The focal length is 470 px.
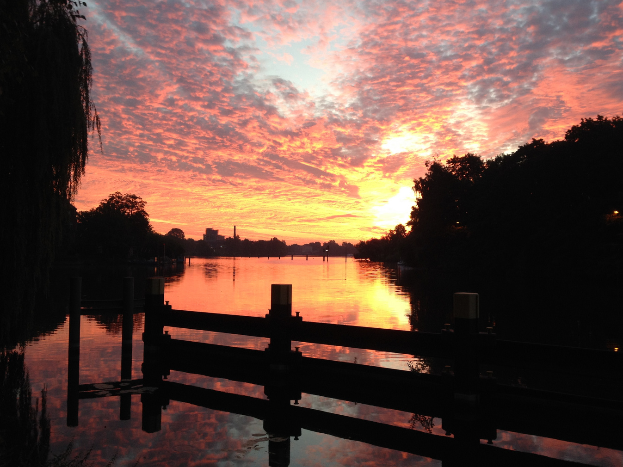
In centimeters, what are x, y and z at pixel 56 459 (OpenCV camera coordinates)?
(-287, 255, 531)

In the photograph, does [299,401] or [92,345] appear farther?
[92,345]

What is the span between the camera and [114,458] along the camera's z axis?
5685mm

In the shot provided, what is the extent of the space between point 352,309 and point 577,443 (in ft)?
57.3

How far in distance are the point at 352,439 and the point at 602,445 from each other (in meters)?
3.05

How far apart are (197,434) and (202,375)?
311cm

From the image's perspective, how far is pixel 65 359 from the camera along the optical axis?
37.9 feet

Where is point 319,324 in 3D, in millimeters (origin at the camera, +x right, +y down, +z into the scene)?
(133, 1439, 7432)

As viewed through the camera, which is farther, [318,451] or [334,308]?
[334,308]

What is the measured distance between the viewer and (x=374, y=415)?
7.56 metres

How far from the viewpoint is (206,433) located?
6635mm

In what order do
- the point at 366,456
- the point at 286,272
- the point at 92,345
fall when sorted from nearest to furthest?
the point at 366,456 < the point at 92,345 < the point at 286,272

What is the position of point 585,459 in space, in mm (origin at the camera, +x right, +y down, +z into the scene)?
(3381, 2790, 5766)

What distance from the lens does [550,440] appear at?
6493 mm

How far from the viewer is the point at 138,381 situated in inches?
358

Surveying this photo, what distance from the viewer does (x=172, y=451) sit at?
19.9ft

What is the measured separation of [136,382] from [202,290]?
25.3 metres

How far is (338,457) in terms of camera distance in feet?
19.4

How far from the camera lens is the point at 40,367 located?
10.6m

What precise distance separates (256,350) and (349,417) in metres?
1.98

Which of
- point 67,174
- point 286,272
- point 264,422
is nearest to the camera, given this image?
point 264,422

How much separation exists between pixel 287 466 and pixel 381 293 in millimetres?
28009

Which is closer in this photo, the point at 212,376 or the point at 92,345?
the point at 212,376
